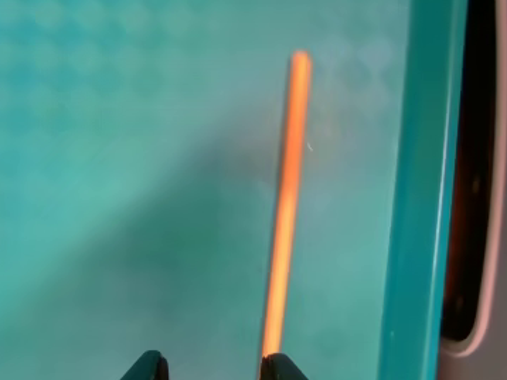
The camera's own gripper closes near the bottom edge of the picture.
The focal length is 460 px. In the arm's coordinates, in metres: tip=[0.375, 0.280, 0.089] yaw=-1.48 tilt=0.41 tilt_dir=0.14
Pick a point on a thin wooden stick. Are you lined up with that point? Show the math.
Thin wooden stick: pixel (299, 67)
Where the gripper would land: (217, 290)
Offset right in the picture: about 0.031 m
Offset up in the picture: about 0.090 m
Picture right, in the arm's axes = (cos(yaw), sin(yaw)) = (cos(-1.48), sin(-1.48)) = (0.091, -0.996)
Picture up, in the arm's axes = (-sin(yaw), cos(yaw)) = (0.996, 0.091)
Move = offset right * picture right + offset up * picture up = 0.031 * (0.091, -0.996) + 0.090 * (0.996, 0.091) = (0.092, -0.023) m
Goal = tip + move = (0.375, 0.280) + (0.092, -0.023) = (0.467, 0.257) m
Length of the move = sqrt(0.092^2 + (-0.023)^2) = 0.095 m
Lined up (within 0.02 m)? 0.095 >= 0.02, so no
